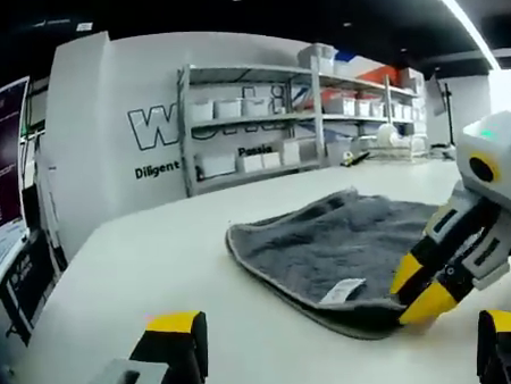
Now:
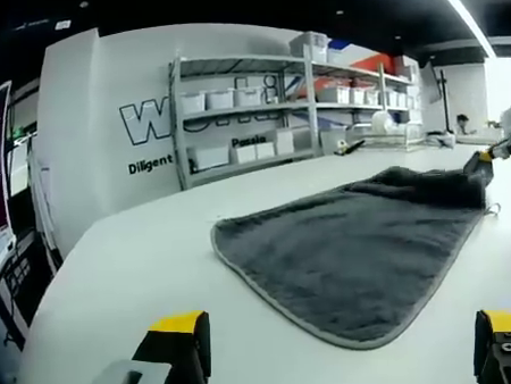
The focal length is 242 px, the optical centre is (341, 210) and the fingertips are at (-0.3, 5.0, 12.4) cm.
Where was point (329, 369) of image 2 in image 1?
[334, 372]
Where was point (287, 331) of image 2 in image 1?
[298, 332]
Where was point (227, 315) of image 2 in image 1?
[236, 317]
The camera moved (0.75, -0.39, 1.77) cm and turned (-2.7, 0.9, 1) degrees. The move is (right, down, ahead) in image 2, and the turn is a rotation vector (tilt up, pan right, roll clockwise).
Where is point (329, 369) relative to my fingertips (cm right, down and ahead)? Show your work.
Same point in image 1: (334, 372)
Lens distortion: too large to triangulate
Estimated depth ≈ 14.7 cm
Right of the camera ≈ -0.8 cm
Down from the camera ≈ 11.5 cm
Offset = (right, down, depth) − fingertips = (-0.8, 11.5, 14.7) − (-0.3, 5.0, 12.4) = (-0.5, 6.5, 2.3) cm
If I closed now, would that point be between the fingertips? no
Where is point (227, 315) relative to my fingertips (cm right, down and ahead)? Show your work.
Same point in image 1: (236, 317)
Lens distortion: too large to triangulate
Estimated depth ≈ 20.5 cm
Right of the camera ≈ -11.3 cm
Down from the camera ≈ 10.4 cm
Offset = (right, down, depth) − fingertips = (-11.3, 10.4, 20.5) − (-0.3, 5.0, 12.4) = (-11.0, 5.4, 8.1) cm
If I closed now, would that point be between the fingertips? no
